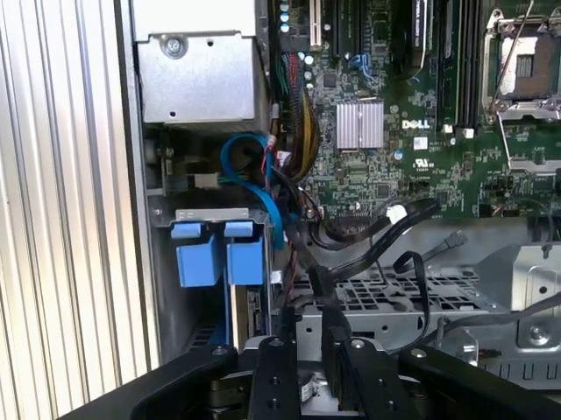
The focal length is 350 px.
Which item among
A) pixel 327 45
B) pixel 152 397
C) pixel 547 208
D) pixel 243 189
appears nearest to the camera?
pixel 152 397

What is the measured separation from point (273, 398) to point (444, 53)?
32.8 centimetres

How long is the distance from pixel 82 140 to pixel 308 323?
29.5 centimetres

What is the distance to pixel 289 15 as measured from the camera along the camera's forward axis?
0.31 metres

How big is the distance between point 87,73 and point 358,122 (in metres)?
0.28

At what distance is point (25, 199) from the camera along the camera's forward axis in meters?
0.37

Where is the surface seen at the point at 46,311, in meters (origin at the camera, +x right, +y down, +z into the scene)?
(-0.265, 0.111, 0.387)

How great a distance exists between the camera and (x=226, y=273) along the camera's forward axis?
0.22 m

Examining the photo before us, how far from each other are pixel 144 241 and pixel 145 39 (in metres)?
0.11

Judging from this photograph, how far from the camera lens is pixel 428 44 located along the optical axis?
0.833 ft

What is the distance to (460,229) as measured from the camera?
1.153 ft

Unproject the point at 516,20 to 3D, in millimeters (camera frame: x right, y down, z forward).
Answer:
(214, -177, 312)

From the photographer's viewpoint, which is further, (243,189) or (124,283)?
(124,283)

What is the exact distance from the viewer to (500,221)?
0.35 m

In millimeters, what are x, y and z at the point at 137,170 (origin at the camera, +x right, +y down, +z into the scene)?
(-80, -24, 191)

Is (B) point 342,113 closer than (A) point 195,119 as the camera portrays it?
No

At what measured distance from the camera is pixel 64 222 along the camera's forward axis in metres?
0.37

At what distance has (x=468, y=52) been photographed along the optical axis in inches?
12.18

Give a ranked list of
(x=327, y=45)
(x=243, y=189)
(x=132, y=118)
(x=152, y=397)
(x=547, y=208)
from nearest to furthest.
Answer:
(x=152, y=397) < (x=132, y=118) < (x=243, y=189) < (x=327, y=45) < (x=547, y=208)

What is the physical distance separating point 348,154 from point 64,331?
0.37 m

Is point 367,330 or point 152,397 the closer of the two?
point 152,397

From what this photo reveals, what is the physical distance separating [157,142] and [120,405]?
166 millimetres

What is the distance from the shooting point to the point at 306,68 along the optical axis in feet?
1.05
